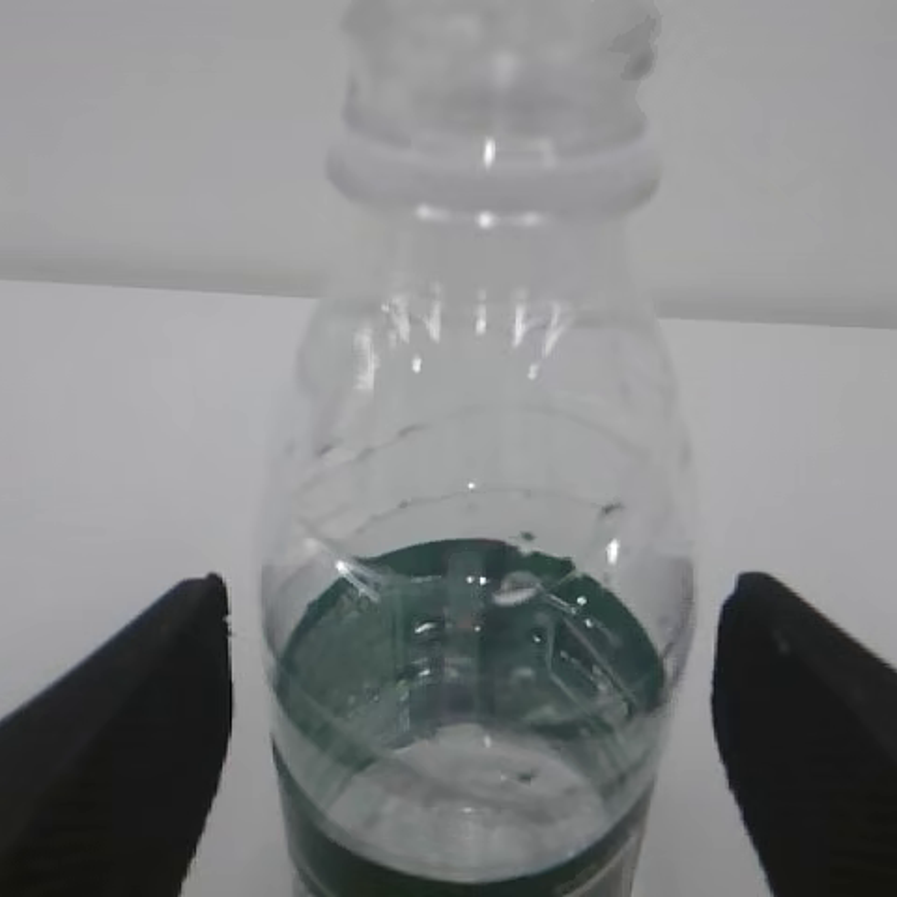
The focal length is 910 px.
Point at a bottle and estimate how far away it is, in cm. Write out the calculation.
Pixel: (464, 490)
Edges: (284, 448), (686, 448)
Apparent size = 686 - 284 = 402 px
Real size ≈ 14.1 cm
Depth = focal length * real size / apparent size = 910 * 14.1 / 402 = 31.9 cm
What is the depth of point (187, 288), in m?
0.459
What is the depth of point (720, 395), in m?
0.356
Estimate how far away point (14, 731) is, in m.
0.079
